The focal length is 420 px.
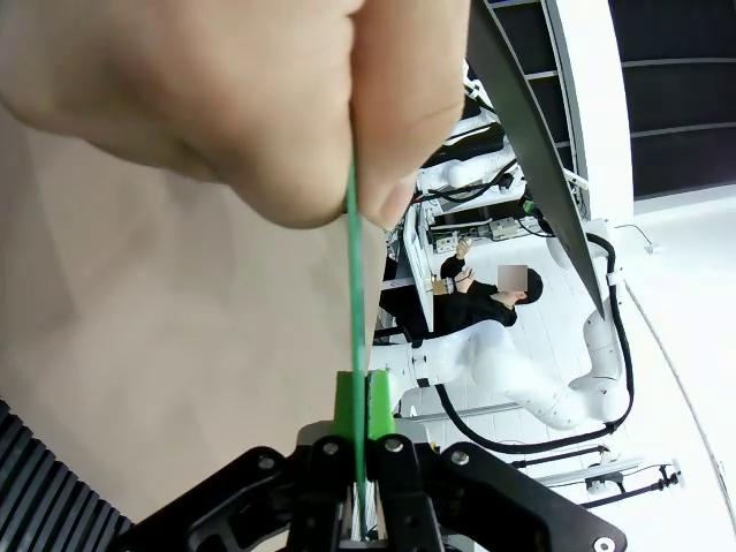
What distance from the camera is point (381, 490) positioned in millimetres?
88

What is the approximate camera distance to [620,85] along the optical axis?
10.921 ft

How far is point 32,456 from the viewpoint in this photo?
135mm

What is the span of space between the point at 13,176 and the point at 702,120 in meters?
5.137

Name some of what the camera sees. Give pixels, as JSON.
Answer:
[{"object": "PCB", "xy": [357, 289]}]

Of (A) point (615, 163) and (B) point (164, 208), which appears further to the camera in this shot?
(A) point (615, 163)

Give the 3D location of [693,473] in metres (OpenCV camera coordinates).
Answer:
(2.246, 1.342, 1.997)

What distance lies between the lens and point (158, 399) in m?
0.238

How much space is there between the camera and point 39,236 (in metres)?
0.173

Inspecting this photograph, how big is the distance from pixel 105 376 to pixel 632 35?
4583 mm

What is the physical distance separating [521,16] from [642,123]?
1.659 metres

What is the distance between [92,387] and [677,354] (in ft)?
12.270

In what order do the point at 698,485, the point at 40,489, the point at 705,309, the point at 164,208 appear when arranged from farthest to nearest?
1. the point at 705,309
2. the point at 698,485
3. the point at 164,208
4. the point at 40,489

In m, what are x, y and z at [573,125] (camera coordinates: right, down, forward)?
(2.143, -1.586, 3.818)

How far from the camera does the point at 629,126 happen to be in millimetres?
3555

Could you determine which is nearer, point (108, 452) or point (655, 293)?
point (108, 452)

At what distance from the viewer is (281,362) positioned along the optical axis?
406 mm

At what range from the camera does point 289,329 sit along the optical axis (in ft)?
1.435
